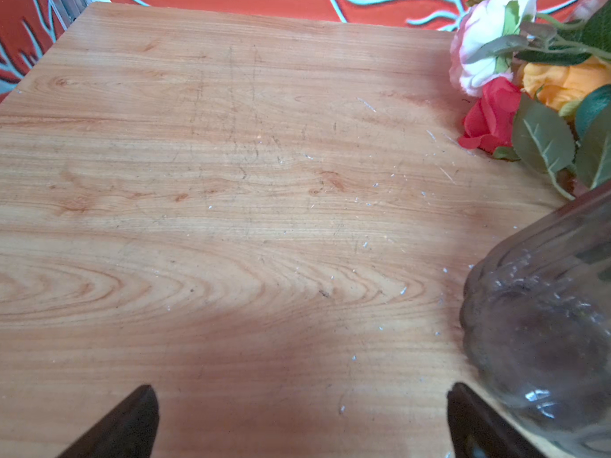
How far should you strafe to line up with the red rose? Right by 6.0 inches.
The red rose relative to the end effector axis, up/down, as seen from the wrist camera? Up by 2.0 inches.
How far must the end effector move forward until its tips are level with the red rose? 7.3 inches.
